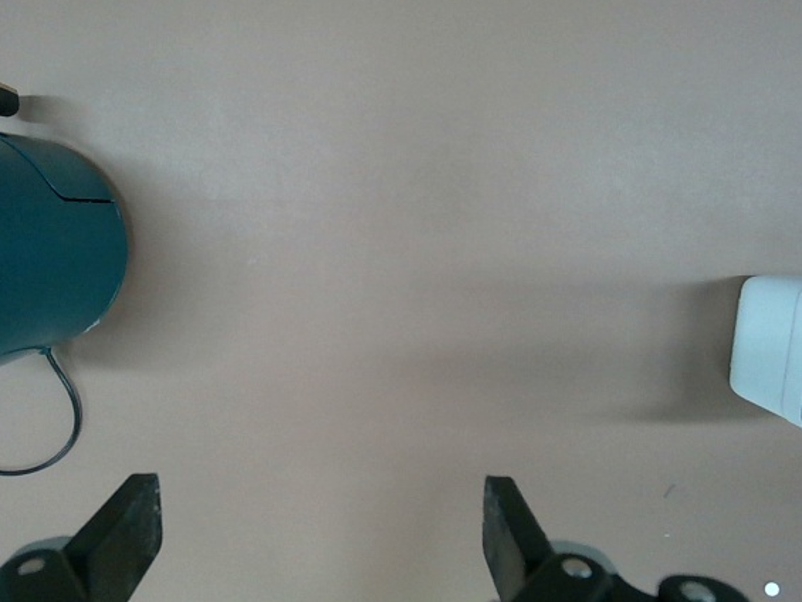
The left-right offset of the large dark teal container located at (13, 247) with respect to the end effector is 24.8 centimetres to the left.
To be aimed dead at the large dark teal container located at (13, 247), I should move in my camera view up.
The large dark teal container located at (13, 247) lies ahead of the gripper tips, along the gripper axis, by 25.4 centimetres.
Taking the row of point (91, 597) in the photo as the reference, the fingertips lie above it.
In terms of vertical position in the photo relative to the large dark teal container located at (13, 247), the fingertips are further down.
